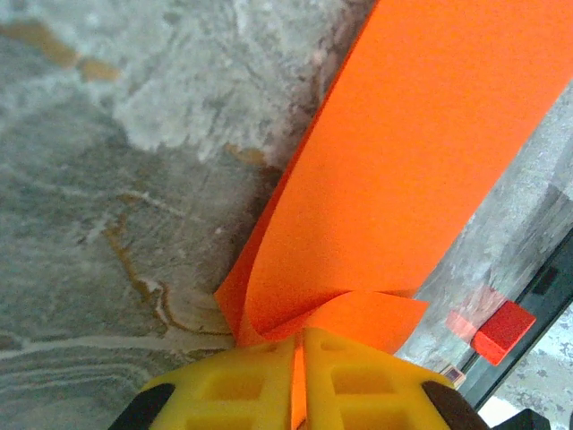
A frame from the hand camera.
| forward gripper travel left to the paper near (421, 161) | 1.5 cm |
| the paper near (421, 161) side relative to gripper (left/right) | Right |
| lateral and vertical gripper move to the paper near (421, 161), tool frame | Right by 3.1 cm / up by 4.6 cm |
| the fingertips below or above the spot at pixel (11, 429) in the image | Above |
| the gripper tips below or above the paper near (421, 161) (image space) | Below |
